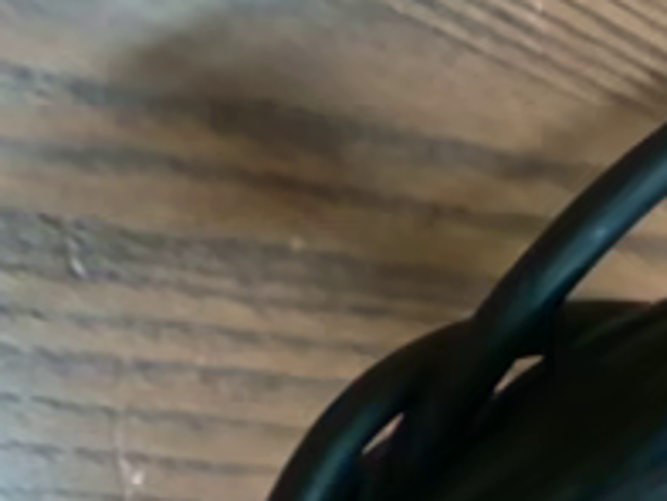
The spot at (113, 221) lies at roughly 16.1 cm from the camera.
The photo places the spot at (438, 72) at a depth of 17.2 cm.
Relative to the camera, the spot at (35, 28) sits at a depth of 14.8 cm.
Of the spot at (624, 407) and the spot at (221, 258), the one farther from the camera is the spot at (221, 258).
